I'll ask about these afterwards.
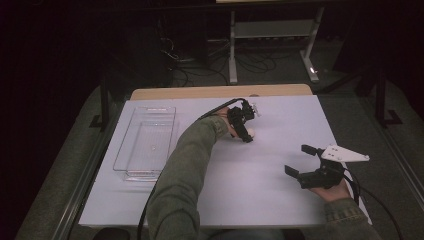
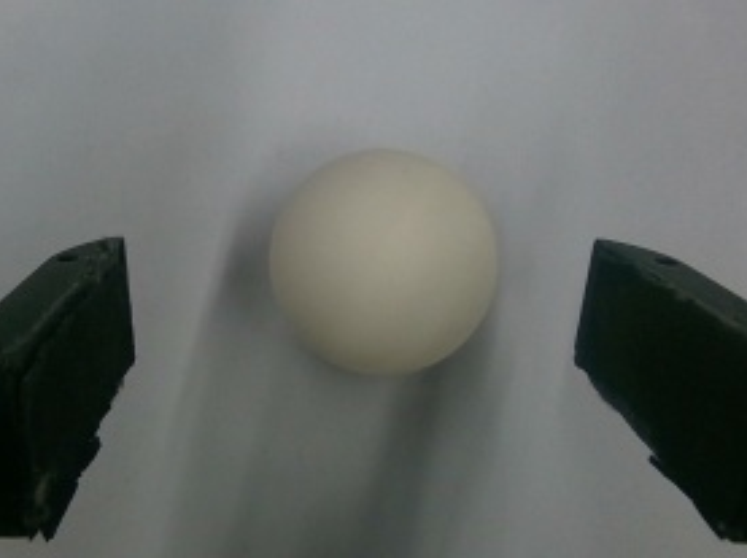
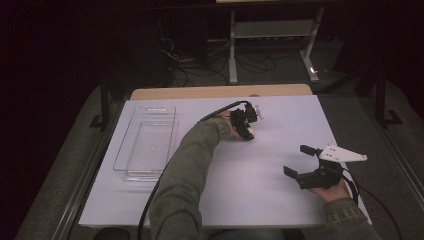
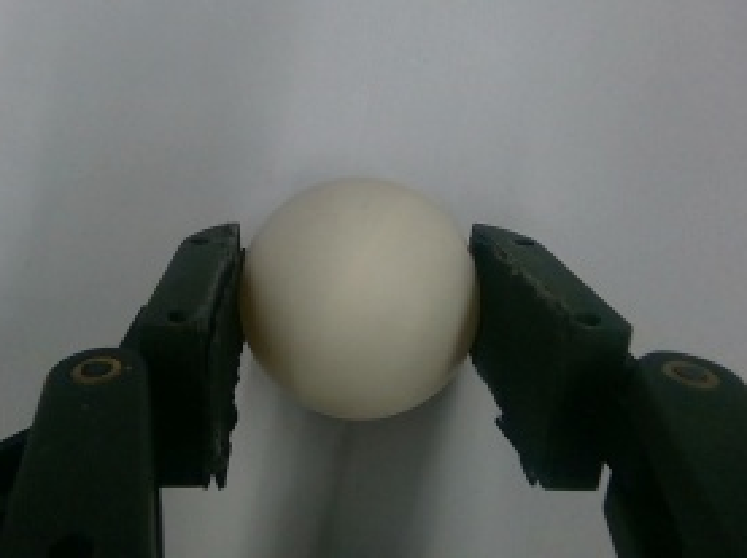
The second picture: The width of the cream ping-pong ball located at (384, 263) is 37 millimeters.
